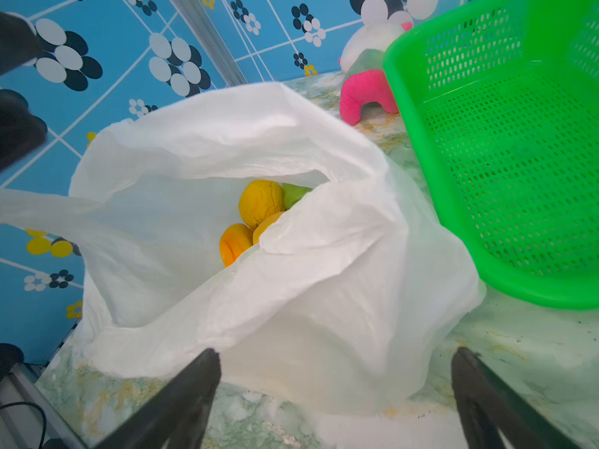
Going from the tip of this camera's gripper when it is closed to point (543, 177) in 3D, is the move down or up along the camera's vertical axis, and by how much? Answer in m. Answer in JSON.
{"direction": "up", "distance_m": 0.096}

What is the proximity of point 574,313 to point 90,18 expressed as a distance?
0.815 m

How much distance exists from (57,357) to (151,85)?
51.1cm

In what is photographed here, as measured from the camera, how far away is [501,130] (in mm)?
291

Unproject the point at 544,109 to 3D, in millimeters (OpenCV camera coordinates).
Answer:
(313, -139, 277)

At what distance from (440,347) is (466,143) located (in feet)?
0.798

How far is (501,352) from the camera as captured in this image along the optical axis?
0.194 m

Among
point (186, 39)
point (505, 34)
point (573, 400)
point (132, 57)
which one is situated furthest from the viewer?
point (186, 39)

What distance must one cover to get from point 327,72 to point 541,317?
0.622 meters

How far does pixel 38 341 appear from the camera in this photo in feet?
1.722

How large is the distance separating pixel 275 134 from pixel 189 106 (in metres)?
0.071

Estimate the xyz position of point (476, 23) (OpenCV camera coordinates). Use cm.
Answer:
(24.1, -25.8, 30.5)

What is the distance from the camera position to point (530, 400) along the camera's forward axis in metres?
0.172

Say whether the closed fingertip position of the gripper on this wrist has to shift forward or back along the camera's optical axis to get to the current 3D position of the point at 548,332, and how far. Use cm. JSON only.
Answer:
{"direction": "forward", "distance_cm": 8.9}

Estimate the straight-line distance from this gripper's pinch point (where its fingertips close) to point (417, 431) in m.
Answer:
0.175

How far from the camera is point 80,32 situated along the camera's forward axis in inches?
19.97

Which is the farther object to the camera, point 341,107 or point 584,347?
point 341,107

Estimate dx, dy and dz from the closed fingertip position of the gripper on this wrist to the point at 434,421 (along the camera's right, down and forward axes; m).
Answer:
(0.099, 0.104, 0.101)

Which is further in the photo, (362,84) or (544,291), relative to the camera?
(362,84)

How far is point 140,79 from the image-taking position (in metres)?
0.587

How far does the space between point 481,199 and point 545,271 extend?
0.301 feet

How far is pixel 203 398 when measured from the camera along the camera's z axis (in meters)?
0.090

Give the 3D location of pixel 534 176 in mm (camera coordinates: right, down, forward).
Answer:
(262, -50, 245)

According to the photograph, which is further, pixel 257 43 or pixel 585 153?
pixel 257 43

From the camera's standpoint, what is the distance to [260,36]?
2.044ft

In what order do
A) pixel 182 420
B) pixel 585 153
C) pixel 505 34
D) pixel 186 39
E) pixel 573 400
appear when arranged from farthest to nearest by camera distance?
pixel 186 39 → pixel 505 34 → pixel 585 153 → pixel 573 400 → pixel 182 420

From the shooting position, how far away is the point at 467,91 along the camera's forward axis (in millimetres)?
349
